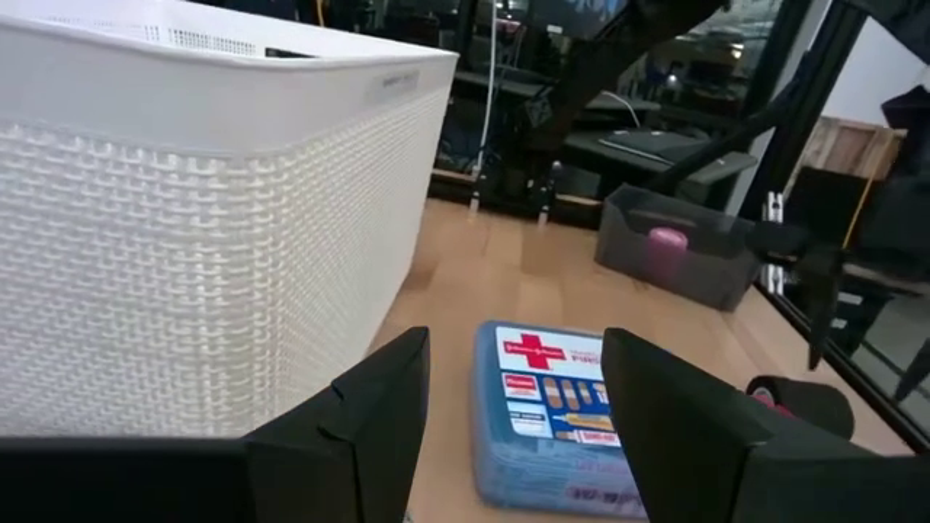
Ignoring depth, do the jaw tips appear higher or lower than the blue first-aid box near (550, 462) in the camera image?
higher
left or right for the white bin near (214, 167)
left
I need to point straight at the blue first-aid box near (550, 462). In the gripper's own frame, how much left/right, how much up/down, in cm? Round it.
3 right and 14 down
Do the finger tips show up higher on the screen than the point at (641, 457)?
yes
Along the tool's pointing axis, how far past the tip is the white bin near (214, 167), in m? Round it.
0.03
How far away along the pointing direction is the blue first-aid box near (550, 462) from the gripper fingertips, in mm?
112
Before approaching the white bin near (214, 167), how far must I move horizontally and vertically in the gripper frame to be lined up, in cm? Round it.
8 left and 4 up
